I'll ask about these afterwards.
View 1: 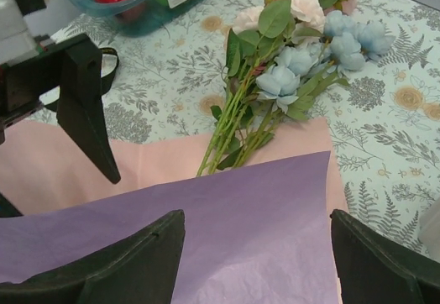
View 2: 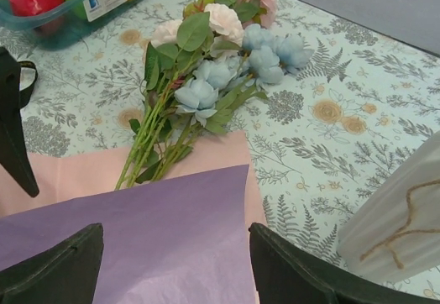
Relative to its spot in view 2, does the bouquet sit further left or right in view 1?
Right.
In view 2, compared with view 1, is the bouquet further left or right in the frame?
Left.
